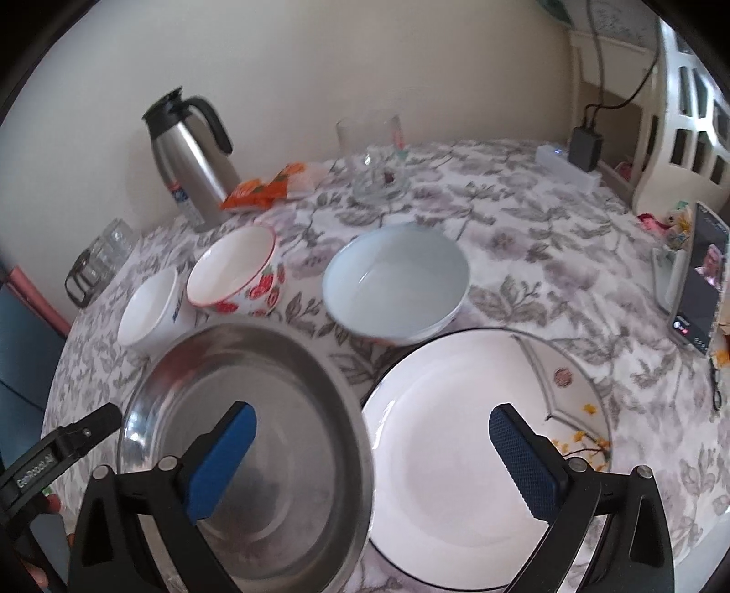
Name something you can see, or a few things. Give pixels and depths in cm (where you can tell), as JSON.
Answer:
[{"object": "pale blue bowl", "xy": [397, 283], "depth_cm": 23.8}, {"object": "glass mug", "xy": [374, 155]}, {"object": "steel plate", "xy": [274, 365], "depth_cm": 20.5}, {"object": "phone", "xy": [703, 278]}]

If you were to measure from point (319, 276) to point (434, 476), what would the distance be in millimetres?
226

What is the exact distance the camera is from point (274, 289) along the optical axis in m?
0.266

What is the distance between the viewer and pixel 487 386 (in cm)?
19.4

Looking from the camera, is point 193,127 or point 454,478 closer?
point 454,478

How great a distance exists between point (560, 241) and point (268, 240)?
325 millimetres

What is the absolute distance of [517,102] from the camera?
14.64 inches

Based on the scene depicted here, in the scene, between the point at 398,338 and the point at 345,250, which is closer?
the point at 398,338

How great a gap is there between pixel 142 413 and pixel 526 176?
1.848ft

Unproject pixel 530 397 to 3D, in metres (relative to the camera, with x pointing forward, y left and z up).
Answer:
(0.181, -0.121, -0.057)

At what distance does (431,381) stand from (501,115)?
0.547 meters

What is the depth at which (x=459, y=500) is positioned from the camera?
0.156 metres

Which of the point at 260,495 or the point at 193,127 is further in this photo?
the point at 193,127

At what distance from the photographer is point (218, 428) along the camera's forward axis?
0.272 feet

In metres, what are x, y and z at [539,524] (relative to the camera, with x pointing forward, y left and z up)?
(0.129, -0.117, -0.141)

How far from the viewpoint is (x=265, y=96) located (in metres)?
0.371

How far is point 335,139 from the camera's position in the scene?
1.518 feet

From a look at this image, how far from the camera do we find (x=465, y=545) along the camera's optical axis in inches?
5.36
